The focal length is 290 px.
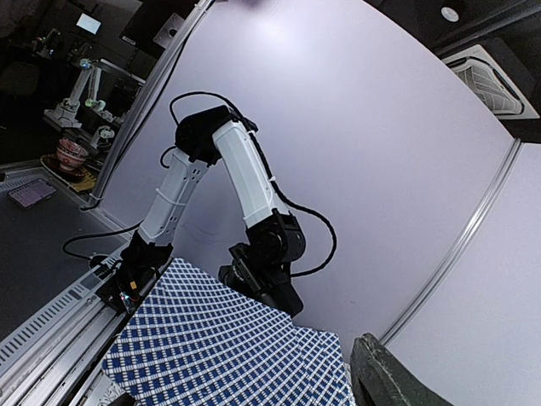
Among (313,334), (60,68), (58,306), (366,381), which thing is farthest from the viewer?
(60,68)

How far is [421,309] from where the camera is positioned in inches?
32.03

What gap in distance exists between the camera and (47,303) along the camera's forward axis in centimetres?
39.7

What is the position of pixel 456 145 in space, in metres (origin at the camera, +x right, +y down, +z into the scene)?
(0.554, -0.171, 0.734)

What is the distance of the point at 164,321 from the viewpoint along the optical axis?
7.3 cm

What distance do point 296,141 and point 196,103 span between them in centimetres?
28.5

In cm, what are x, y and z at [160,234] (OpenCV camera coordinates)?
(-21.6, 6.3, 54.1)

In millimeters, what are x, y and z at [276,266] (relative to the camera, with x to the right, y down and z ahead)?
(9, 94, 423)

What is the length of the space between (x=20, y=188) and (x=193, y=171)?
528mm

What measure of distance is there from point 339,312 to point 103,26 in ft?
15.854

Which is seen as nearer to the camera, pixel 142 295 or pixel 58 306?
pixel 58 306

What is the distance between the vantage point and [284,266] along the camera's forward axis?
0.437 m

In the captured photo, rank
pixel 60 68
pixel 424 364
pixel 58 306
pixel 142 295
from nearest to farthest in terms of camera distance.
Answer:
pixel 58 306, pixel 142 295, pixel 424 364, pixel 60 68

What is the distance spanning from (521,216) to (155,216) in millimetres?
944

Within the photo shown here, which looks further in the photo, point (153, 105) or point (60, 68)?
point (60, 68)

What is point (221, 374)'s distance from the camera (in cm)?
6.7

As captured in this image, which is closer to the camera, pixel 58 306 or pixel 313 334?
pixel 313 334

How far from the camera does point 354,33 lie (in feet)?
2.229

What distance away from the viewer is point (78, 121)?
1.144 m

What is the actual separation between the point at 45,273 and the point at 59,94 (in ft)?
13.452

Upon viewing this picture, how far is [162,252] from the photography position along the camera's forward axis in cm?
56.9

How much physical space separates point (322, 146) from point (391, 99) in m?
0.239

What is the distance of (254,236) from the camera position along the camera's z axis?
1.355 ft
